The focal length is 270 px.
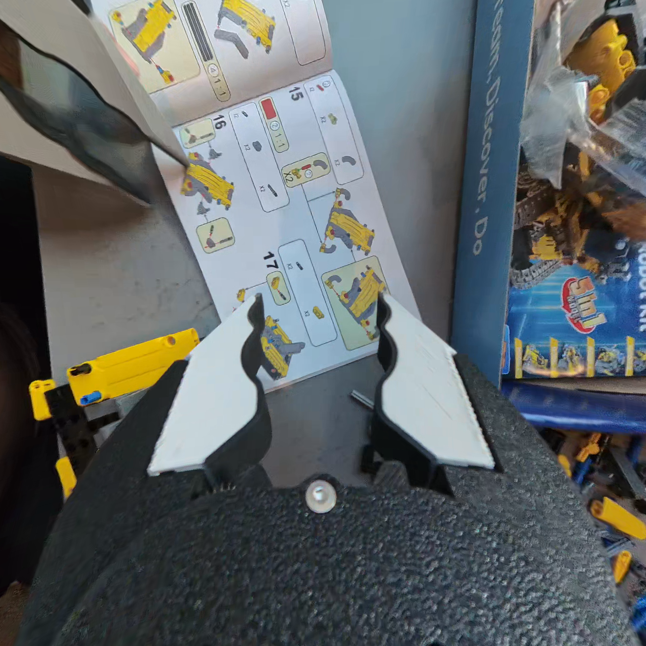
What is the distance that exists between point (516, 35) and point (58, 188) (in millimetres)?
276

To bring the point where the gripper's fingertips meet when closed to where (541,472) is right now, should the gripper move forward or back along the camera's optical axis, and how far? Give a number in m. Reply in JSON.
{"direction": "back", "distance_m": 0.093}

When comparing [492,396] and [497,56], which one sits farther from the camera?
[497,56]

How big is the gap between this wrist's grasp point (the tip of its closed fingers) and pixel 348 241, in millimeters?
50

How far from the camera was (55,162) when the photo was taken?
135mm

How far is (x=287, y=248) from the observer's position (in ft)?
0.58

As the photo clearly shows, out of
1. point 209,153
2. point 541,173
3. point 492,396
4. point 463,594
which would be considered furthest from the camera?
point 209,153

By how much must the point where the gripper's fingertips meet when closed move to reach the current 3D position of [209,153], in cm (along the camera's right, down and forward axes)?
(-7.2, -9.3, 1.9)

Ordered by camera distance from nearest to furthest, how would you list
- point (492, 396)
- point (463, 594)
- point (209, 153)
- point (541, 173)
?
1. point (463, 594)
2. point (492, 396)
3. point (541, 173)
4. point (209, 153)

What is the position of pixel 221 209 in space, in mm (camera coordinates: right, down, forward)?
(-66, -73, 175)

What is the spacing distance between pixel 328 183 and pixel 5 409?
1.169 feet

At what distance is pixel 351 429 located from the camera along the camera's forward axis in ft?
0.61

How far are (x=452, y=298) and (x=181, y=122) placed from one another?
208 millimetres

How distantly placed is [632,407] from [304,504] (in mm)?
202

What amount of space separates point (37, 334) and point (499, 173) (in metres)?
0.44

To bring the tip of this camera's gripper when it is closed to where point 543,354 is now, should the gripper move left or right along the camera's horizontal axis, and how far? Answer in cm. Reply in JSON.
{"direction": "right", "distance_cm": 14.3}

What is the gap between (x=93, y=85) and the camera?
12.3 centimetres

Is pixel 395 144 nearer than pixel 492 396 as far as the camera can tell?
No

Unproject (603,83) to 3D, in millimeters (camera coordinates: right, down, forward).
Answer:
(148, -127, 143)

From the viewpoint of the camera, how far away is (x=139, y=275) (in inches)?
7.14

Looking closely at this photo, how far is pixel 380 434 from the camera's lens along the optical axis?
7.3cm

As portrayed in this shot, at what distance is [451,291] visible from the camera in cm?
18.3

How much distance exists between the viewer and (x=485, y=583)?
4.1 cm

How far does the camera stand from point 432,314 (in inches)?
7.21

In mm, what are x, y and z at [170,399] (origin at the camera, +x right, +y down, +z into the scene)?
(-43, 21, 76)

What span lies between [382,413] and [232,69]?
206mm

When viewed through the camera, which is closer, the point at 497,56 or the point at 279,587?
the point at 279,587
